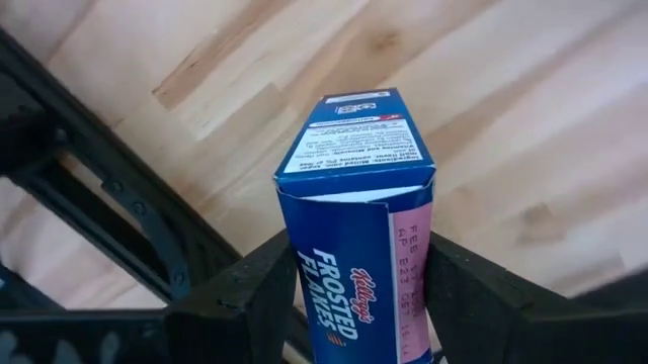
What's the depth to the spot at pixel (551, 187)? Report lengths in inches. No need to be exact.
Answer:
~9 inches
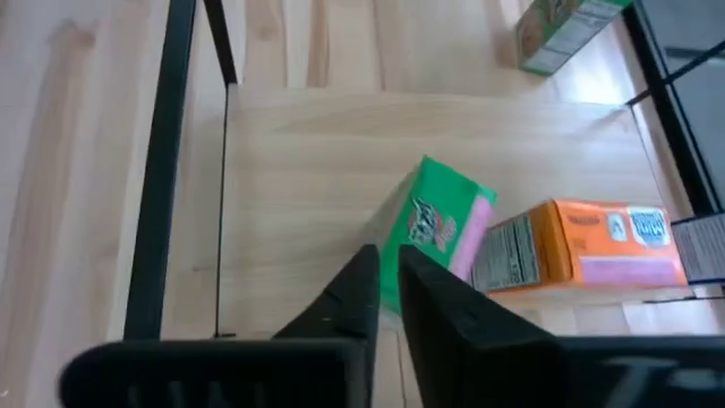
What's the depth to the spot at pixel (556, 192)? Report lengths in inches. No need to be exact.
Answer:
~13 inches
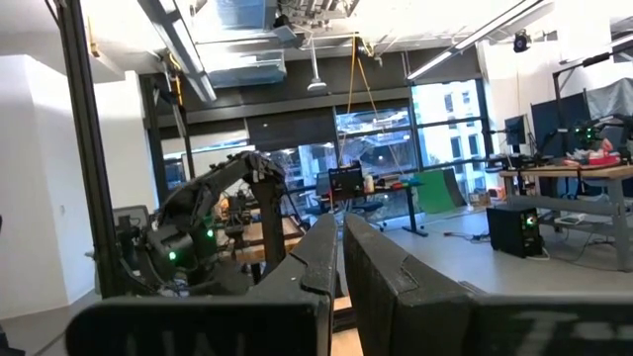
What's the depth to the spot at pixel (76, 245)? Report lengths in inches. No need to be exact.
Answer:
~140 inches
